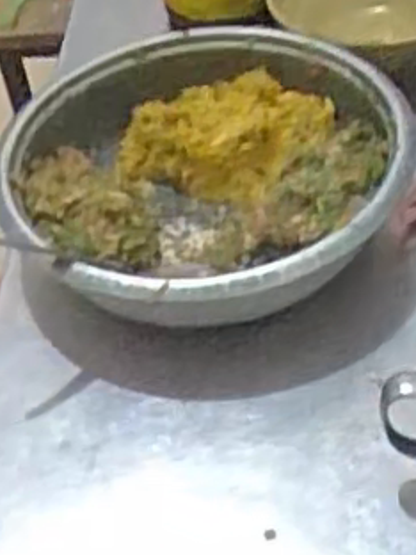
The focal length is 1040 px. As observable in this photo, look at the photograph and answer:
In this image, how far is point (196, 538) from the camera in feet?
1.988

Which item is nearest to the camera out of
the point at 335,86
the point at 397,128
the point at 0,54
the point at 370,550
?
the point at 370,550

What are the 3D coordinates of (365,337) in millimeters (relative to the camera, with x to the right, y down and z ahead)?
(111, 42, 730)

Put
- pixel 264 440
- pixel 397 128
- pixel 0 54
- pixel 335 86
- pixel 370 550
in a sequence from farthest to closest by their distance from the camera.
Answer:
pixel 0 54, pixel 335 86, pixel 397 128, pixel 264 440, pixel 370 550

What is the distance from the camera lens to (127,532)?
24.22 inches

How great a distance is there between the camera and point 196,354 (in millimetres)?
727

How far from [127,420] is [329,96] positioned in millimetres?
302

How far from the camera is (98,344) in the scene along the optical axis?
2.382 ft

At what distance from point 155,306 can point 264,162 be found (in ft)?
0.626

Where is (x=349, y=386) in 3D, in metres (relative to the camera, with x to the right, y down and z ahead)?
(0.091, 0.070, 0.668)

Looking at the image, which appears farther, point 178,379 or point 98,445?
point 178,379

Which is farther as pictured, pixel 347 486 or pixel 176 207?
pixel 176 207

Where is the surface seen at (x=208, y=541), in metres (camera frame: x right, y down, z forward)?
(0.001, 0.153, 0.603)

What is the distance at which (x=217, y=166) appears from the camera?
0.805 metres

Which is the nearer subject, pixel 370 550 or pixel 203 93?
pixel 370 550

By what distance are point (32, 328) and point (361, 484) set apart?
0.909ft

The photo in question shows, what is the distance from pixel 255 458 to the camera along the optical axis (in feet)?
2.088

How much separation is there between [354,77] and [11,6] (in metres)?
0.992

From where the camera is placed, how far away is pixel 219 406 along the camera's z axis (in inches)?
26.32

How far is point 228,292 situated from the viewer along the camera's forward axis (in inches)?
25.07

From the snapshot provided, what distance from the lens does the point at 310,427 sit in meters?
0.648

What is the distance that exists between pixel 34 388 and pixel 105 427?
0.070m

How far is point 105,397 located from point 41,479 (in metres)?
0.066
